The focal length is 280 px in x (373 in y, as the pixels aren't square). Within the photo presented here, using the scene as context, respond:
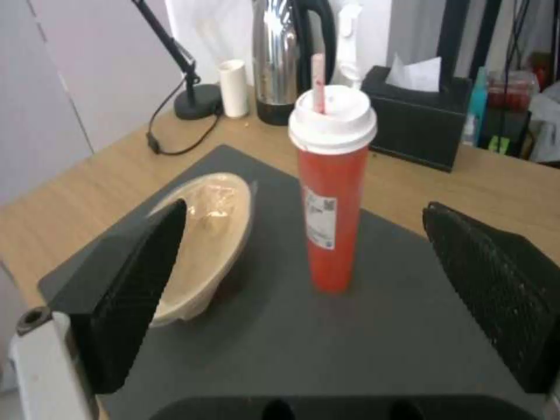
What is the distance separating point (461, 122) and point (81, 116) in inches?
46.59

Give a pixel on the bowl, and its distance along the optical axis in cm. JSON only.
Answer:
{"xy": [204, 233], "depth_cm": 43.8}

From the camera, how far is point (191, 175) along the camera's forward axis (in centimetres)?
59.5

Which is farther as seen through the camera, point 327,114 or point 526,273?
point 327,114

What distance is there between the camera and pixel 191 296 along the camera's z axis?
1.019ft

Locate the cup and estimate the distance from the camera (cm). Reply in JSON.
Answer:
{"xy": [332, 216], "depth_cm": 30.7}

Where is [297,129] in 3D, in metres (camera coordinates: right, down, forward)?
(0.016, -0.058, 0.277)

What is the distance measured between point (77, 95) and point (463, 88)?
117.4cm

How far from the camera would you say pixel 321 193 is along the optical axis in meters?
0.295

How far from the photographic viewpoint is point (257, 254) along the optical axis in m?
0.440

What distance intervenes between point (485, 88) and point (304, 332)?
786mm

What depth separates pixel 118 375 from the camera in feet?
0.249

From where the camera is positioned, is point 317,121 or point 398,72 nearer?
point 317,121

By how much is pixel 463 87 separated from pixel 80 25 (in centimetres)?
113.1

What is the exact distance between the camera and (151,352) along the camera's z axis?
0.350 meters

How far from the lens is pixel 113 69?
1.036 metres

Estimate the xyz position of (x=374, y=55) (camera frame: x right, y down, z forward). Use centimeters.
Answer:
(21.1, -25.9, 63.6)

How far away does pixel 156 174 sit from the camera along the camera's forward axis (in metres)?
0.612

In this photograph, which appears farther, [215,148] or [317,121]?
[215,148]
